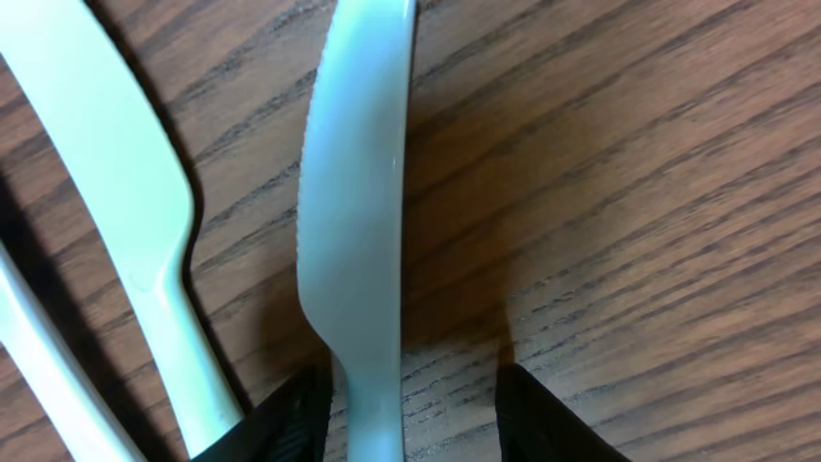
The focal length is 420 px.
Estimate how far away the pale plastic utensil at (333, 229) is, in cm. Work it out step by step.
Physical span: about 2.1 cm
Opposite edges: (297, 229), (399, 231)
Apparent span = sqrt((399 - 297)^2 + (231 - 229)^2) = 102 px
Depth = focal length * physical span / apparent span = 420 * 2.1 / 102 = 8.6 cm
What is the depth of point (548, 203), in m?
0.09
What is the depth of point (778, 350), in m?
0.09
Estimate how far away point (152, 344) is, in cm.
9.2
